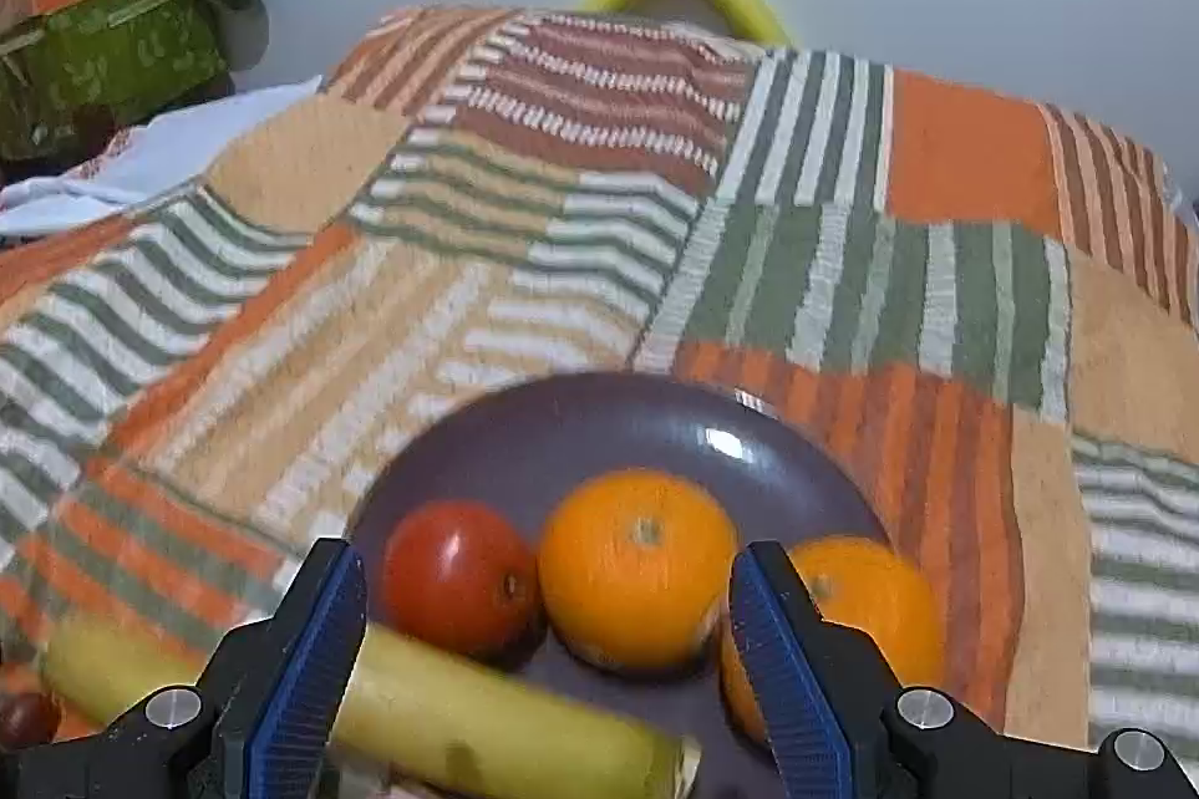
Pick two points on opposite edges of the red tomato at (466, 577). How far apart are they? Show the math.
Real span ≈ 4.9 cm
Endpoints: (384, 550), (537, 601)
Span in pixels = sqrt((537 - 384)^2 + (601 - 550)^2) = 161 px
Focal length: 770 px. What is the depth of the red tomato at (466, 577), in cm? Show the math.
Distance from the camera = focal length * real span / span in pixels = 770 * 4.9 / 161 = 23.4 cm
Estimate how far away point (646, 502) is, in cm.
22.9
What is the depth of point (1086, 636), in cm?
21.9
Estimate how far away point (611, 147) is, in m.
0.473
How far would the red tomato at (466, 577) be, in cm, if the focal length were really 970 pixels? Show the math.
Distance from the camera = focal length * real span / span in pixels = 970 * 4.9 / 161 = 29.5 cm
